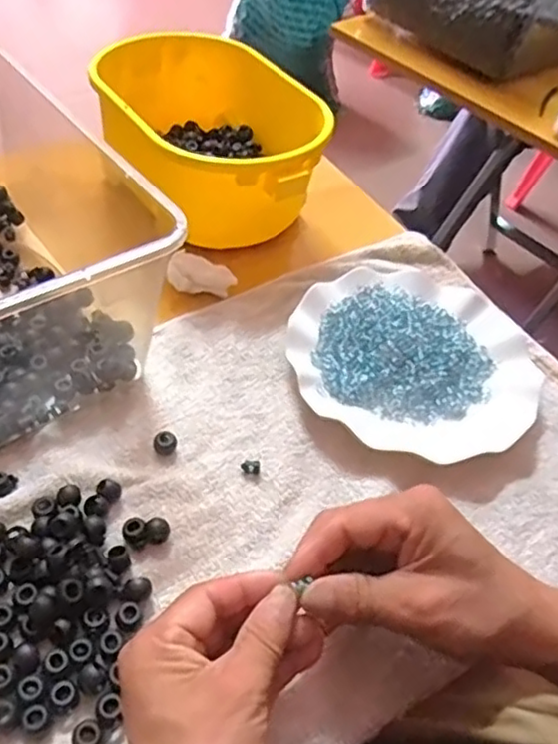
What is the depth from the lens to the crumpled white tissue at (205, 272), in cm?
54.6
